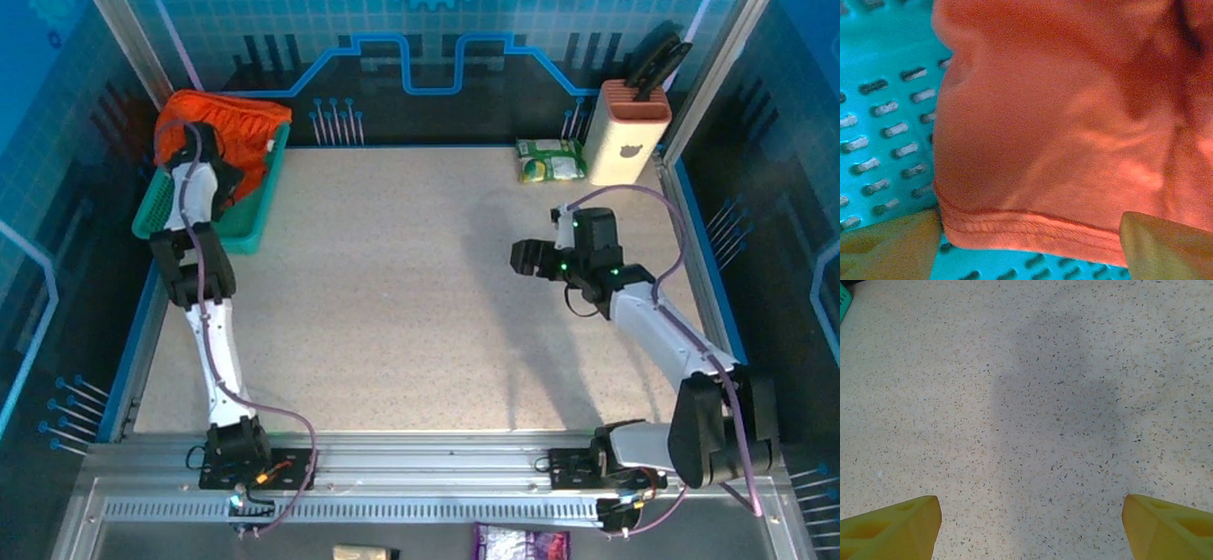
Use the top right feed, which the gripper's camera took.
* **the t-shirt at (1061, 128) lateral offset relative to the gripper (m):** right 0.014
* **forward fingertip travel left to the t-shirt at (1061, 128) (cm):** 2.5
